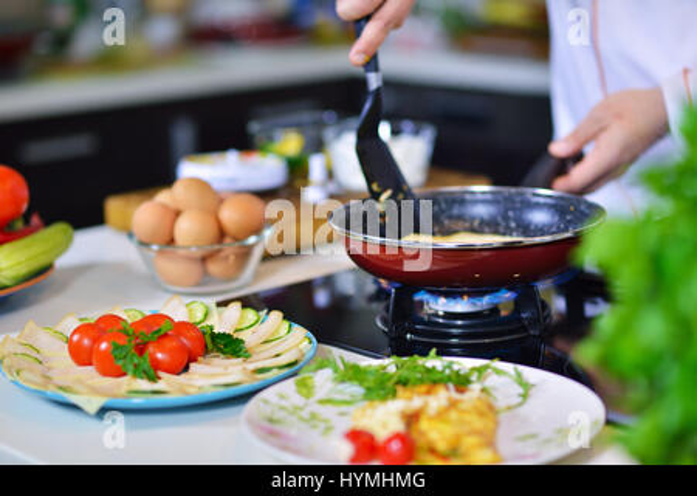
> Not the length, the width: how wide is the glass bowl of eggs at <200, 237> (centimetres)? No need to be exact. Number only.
13
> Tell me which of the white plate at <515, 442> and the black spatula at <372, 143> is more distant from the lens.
black spatula
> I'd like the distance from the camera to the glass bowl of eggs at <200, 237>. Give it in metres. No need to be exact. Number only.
1.49
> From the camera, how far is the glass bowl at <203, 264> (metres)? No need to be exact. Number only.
1.51
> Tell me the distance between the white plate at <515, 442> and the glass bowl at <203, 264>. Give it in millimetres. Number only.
490
